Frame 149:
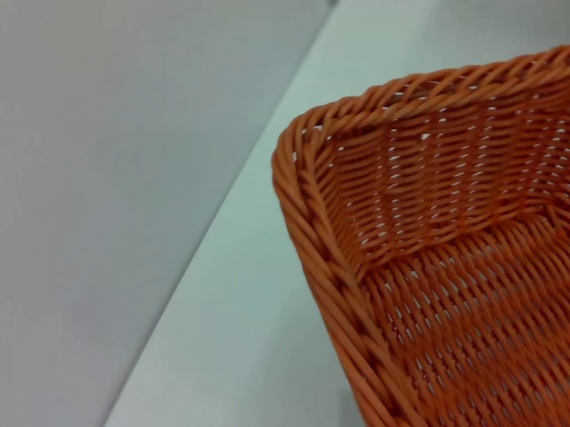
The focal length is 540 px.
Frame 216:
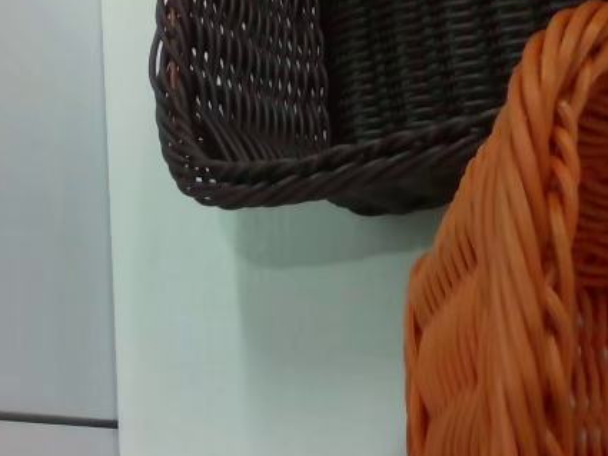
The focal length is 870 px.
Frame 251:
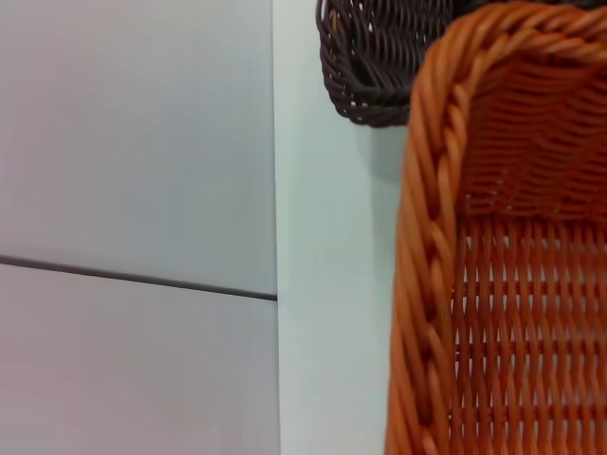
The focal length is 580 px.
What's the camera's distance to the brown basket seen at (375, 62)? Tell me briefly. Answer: About 283 millimetres.
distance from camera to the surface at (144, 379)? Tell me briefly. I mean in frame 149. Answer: Around 427 millimetres.
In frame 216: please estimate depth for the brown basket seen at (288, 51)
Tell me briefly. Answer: 400 millimetres or so.
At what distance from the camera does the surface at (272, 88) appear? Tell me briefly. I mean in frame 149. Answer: I'd say 454 millimetres.
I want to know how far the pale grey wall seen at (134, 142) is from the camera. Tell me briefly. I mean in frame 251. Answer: The pale grey wall seen at (134, 142) sits about 326 millimetres away.
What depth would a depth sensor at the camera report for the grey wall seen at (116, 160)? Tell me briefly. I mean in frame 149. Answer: Approximately 356 millimetres.
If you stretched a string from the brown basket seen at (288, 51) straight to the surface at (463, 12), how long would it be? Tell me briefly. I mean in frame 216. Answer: About 78 millimetres, straight-line.
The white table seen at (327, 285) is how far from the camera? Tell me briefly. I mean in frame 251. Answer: Looks like 385 millimetres.
